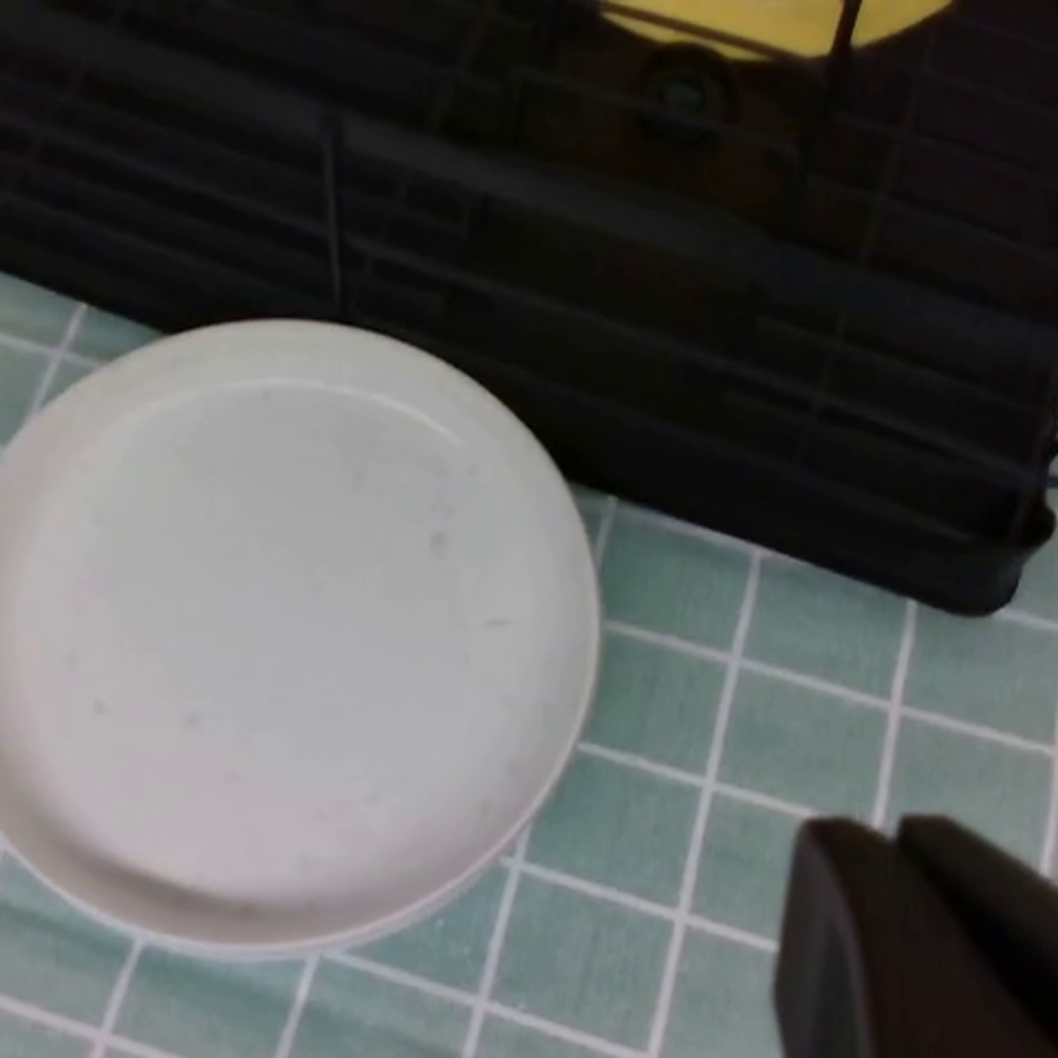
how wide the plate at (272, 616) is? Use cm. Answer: 18.9 cm.
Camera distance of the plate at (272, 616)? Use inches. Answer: 15.9 in.
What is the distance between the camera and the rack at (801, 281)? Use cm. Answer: 32.6 cm.
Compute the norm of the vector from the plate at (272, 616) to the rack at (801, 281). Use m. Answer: 0.176 m.
